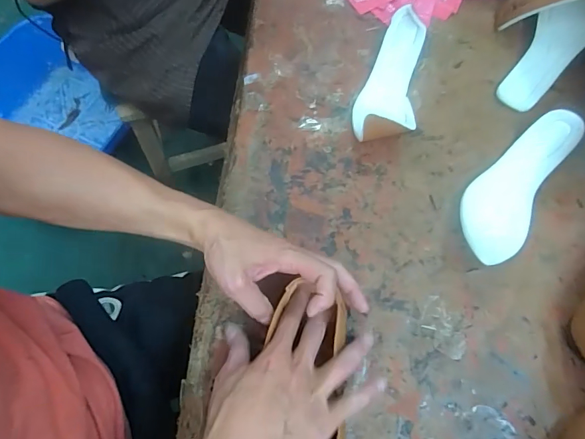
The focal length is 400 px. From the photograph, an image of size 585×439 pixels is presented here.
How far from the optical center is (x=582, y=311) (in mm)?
411

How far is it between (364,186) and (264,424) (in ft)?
0.94

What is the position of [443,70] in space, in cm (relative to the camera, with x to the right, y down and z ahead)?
(21.5, -21.3, 56.5)

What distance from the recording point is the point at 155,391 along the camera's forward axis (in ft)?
1.59

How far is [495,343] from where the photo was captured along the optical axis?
428 millimetres

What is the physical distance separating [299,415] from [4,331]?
27.7 cm

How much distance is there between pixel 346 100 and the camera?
536 millimetres

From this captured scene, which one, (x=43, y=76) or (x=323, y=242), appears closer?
(x=323, y=242)

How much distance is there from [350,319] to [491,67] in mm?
415

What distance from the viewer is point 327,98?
53.9cm

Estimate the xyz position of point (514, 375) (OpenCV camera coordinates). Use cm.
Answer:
(22.5, 15.8, 41.9)

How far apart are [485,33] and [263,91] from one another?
352 millimetres

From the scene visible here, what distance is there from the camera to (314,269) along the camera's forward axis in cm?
36.3

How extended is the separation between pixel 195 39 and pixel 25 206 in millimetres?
434

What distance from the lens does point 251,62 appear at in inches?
21.81

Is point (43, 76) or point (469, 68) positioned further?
point (43, 76)

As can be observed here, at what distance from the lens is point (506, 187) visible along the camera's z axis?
0.49 m

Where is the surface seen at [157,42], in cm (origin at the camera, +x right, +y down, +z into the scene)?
(-21.9, -28.6, 63.1)

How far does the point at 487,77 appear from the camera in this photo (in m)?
0.56

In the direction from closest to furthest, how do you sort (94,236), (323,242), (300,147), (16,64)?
(323,242), (300,147), (94,236), (16,64)

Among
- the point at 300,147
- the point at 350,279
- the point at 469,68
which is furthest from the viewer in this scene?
the point at 469,68

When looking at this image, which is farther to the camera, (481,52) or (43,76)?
(43,76)

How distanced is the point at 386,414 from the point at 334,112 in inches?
14.16
